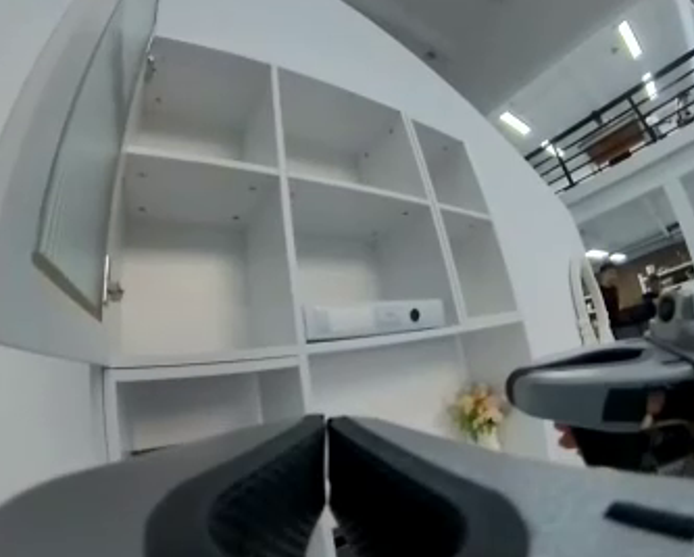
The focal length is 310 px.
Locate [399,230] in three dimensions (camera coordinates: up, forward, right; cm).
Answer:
(13.1, 85.0, 14.3)

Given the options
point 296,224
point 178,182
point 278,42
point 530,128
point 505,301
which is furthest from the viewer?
point 530,128

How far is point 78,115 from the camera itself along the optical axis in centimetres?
17.9

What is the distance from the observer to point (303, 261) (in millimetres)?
789

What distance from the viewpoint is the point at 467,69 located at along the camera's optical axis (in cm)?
438.6

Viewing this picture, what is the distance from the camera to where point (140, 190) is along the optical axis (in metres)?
0.49

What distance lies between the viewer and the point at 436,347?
0.95 meters

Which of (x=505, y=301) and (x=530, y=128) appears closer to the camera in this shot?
(x=505, y=301)

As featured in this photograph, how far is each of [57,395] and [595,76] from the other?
6.65 meters

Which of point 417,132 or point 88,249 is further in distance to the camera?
point 417,132

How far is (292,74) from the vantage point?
654 mm

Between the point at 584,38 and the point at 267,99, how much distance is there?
568.3 cm

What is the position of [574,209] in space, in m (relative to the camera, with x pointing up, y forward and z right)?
(0.899, 3.698, 3.075)

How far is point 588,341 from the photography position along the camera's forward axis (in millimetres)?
1642

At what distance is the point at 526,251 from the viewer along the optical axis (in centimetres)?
156.2

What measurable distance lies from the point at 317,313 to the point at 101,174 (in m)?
0.36

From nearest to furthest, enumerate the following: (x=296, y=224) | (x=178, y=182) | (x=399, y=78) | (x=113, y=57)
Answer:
(x=113, y=57), (x=178, y=182), (x=296, y=224), (x=399, y=78)

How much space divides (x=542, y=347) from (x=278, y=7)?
2.00 metres

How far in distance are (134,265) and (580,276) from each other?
236.4cm

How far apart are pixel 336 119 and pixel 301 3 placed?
1.06 m

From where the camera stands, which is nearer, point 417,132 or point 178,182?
point 178,182

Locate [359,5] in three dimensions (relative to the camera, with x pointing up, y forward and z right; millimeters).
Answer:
(3822, 3536, 214)

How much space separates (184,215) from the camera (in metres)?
0.60
